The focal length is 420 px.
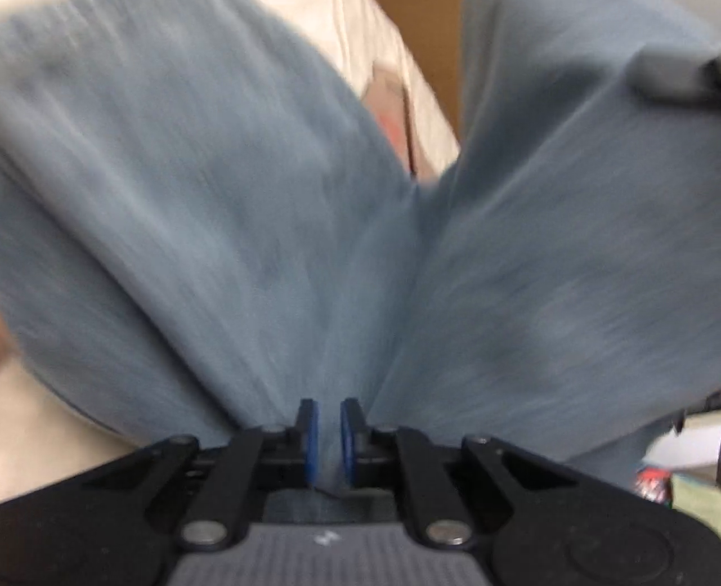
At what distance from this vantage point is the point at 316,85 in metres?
0.237

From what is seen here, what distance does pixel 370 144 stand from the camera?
28.9cm

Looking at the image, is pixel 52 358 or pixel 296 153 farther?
pixel 296 153

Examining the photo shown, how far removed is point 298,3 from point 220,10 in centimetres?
19.6

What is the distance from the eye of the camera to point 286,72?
21.3 centimetres

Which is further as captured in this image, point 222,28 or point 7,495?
point 222,28

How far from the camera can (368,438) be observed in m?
0.108

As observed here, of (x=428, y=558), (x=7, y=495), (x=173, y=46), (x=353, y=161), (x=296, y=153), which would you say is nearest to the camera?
(x=428, y=558)

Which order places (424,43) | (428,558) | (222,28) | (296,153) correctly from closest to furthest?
1. (428,558)
2. (222,28)
3. (296,153)
4. (424,43)

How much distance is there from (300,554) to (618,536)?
0.055 m

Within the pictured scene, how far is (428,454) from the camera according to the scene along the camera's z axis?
9.0cm

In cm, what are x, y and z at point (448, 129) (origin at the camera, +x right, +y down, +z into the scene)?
(13.7, -24.8, 59.3)

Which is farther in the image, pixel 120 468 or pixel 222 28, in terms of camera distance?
pixel 222 28

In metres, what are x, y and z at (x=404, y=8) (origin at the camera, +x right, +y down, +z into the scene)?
(0.079, -0.455, 0.555)

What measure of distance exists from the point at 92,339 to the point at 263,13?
0.197 metres

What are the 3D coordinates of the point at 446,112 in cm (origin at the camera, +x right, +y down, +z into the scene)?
(14.4, -29.6, 63.4)

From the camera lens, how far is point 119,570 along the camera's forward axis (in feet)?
0.143

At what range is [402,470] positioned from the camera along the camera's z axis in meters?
0.082

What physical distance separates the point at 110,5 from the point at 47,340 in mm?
120

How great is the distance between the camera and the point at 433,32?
1.858 feet

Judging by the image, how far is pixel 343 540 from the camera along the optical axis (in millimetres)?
59

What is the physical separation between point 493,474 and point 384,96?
0.419 m

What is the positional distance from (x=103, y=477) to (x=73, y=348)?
0.054 meters
